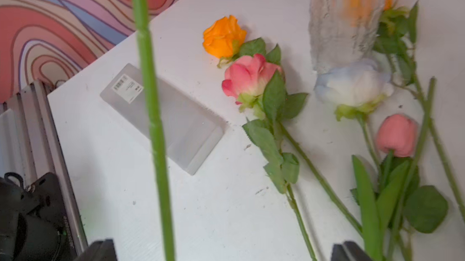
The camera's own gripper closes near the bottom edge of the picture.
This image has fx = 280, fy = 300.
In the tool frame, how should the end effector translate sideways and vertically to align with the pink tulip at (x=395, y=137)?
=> 0.180 metres to the right, then 0.086 metres down
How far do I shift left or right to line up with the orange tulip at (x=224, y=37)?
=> 0.011 metres to the left
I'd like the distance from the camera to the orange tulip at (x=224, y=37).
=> 0.425 metres
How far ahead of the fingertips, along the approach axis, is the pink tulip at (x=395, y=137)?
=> 0.197 metres
